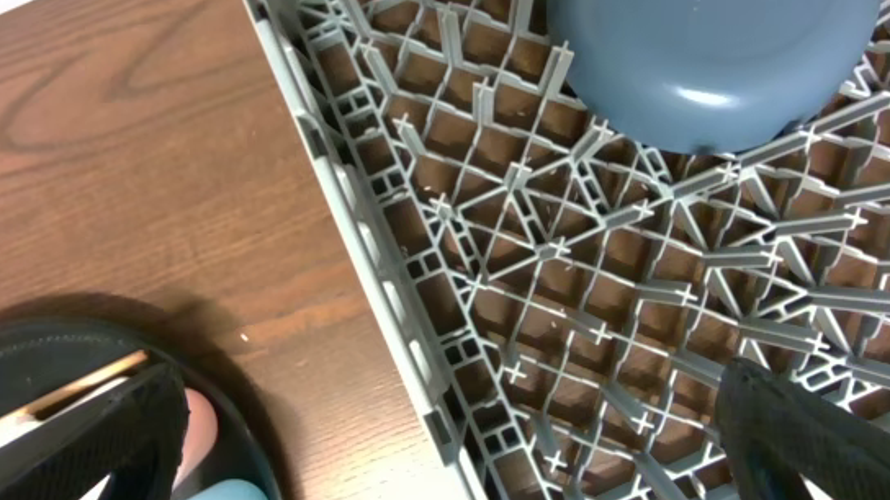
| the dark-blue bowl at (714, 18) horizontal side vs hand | right |
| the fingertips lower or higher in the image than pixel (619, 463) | higher |
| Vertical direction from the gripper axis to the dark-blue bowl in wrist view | up |
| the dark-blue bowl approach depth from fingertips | 25 centimetres |
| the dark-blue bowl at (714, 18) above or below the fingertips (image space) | above |
